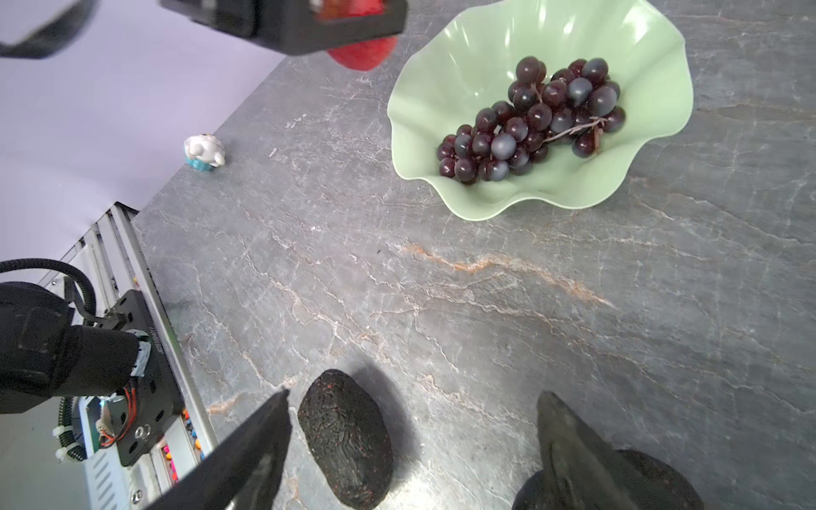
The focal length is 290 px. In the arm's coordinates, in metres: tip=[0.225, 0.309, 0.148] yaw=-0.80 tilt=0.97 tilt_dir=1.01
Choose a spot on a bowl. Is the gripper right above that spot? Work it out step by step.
Bowl: pixel (457, 75)
Spot straight below the gripper: (470, 403)
Offset right in the image ~ 0.020 m (measured parallel to the ground, though from here the point appears left of the landing spot)
Offset up in the image ~ 0.287 m
Image right, in the arm's axes = (cos(yaw), sin(yaw)) = (cos(-0.80), sin(-0.80)) = (0.697, -0.717)
Image up, in the arm's axes = (-sin(yaw), cos(yaw)) = (0.717, 0.697)
Move = offset right * image right + offset up * image up = 0.020 * (0.697, -0.717) + 0.287 * (0.717, 0.697) = (0.220, 0.186) m
Goal = tip + move = (0.225, 0.309) + (0.220, 0.186) = (0.445, 0.495) m
Length of the move = sqrt(0.220**2 + 0.186**2) = 0.288 m
Lined up (within 0.02 m)? 0.288 >= 0.02, so no
